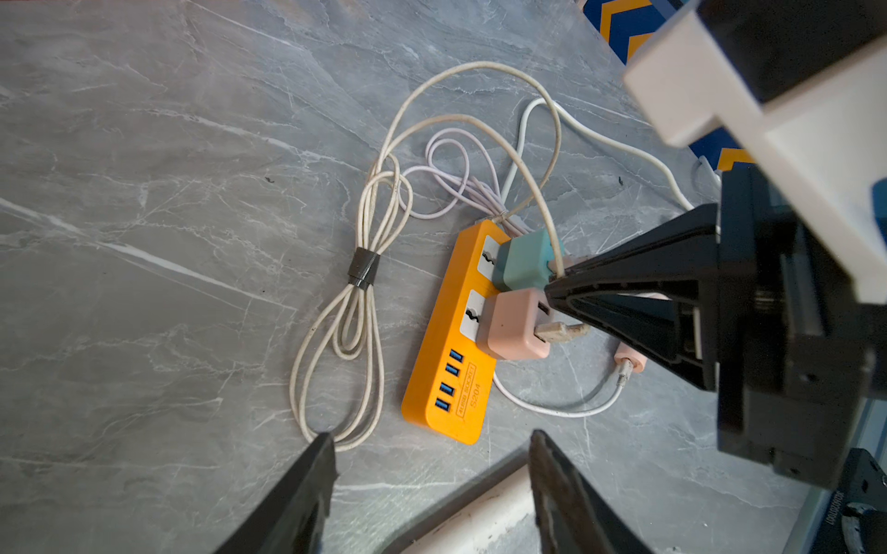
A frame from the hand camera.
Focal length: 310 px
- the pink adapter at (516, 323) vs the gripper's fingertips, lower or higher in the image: higher
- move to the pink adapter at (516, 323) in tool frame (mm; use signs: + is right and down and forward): (56, 36, 110)
